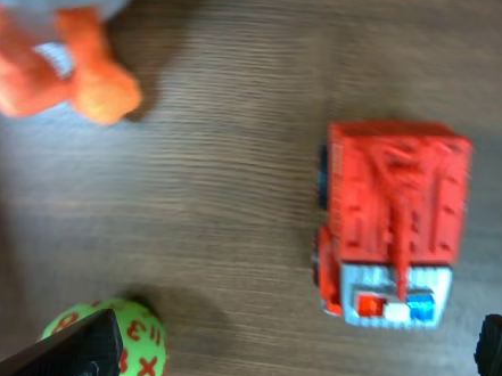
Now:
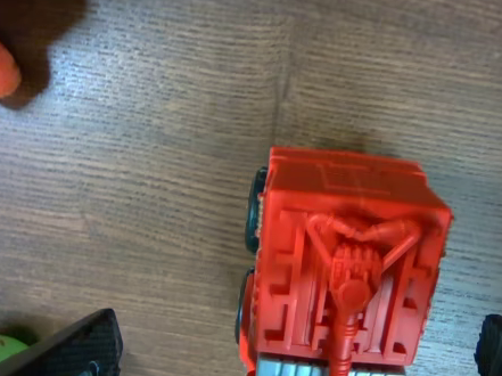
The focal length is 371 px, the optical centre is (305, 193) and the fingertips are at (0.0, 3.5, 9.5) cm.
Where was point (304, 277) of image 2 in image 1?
[371, 197]
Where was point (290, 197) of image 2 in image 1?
[356, 140]
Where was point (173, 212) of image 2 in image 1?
[254, 189]
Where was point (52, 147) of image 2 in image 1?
[162, 147]
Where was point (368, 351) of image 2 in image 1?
[421, 251]
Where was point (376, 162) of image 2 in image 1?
[411, 123]
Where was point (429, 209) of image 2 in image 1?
[453, 139]
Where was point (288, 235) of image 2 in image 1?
[357, 166]
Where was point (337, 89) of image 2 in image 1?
[374, 78]
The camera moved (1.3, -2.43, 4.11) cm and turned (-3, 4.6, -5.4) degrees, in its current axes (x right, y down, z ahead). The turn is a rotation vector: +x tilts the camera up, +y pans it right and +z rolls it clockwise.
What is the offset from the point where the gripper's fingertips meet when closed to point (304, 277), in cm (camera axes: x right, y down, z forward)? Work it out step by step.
In image 1: (371, 197)
Lens distortion: small
Without the rotation = (371, 197) rotated by (3, -4.6, 5.4) degrees = (341, 182)
Disparity in y = 182 - 277 = -95 px
Pixels from centre = 182 - 193 = -11 px
Depth = (focal length * move down - pixels from centre * move ahead) / disparity = (371 * (-2.43) - (-11) * 4.11) / (-95) = (-901.53 - (-45.21)) / (-95) = -856.32 / (-95) = 9.0 cm
Right of the camera = (x - centre x) * depth / focal length = (304 - 305) * 9.0 / 371 = 0.0 cm
Down from the camera = (y - centre y) * depth / focal length = (277 - 193) * 9.0 / 371 = 2.0 cm
Offset = (right, down, depth) - fingertips = (0.0, 2.0, 9.0) - (0.0, 3.5, 9.5) = (0.0, -1.5, -0.5) cm
If I closed now, would that point be between the fingertips? maybe
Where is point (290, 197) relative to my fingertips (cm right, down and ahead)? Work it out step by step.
In image 1: (356, 140)
Lens distortion: small
Without the rotation = (356, 140) rotated by (3, -4.6, 5.4) degrees = (332, 124)
Disparity in y = 124 - 197 = -73 px
Pixels from centre = 124 - 193 = -69 px
Depth = (focal length * move down - pixels from centre * move ahead) / disparity = (371 * (-2.43) - (-69) * 4.11) / (-73) = (-901.53 - (-283.59)) / (-73) = -617.94 / (-73) = 8.5 cm
Right of the camera = (x - centre x) * depth / focal length = (290 - 305) * 8.5 / 371 = -0.3 cm
Down from the camera = (y - centre y) * depth / focal length = (197 - 193) * 8.5 / 371 = 0.1 cm
Offset = (right, down, depth) - fingertips = (-0.3, 0.1, 8.5) - (0.0, 3.5, 9.5) = (-0.3, -3.4, -1.0) cm
If I closed now, would that point be between the fingertips? no
